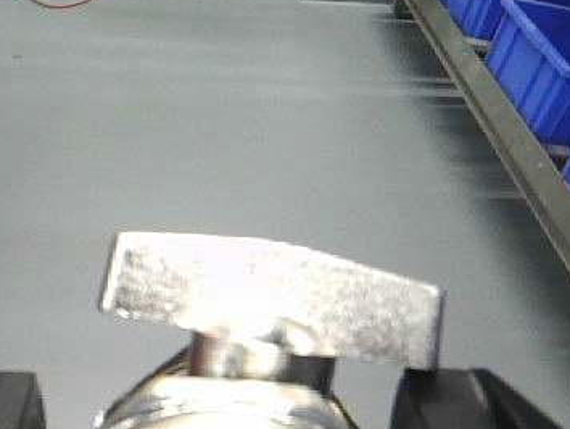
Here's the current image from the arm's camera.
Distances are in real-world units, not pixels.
Q1. Could you work out the distance between the spot at (266, 70) and the spot at (371, 145)?
A1. approximately 0.47 m

Q2. Can you measure the spot at (237, 66) to the spot at (239, 257)?
A2. approximately 2.38 m

Q3. Tell me: the spot at (366, 205) or the spot at (237, 66), which is nearer the camera?
A3. the spot at (366, 205)

Q4. What's the distance to the spot at (239, 257) from the camera position?
A4. approximately 0.11 m

Q5. Need the farther of the spot at (441, 229) and the spot at (26, 81) from the camera.
A5. the spot at (26, 81)

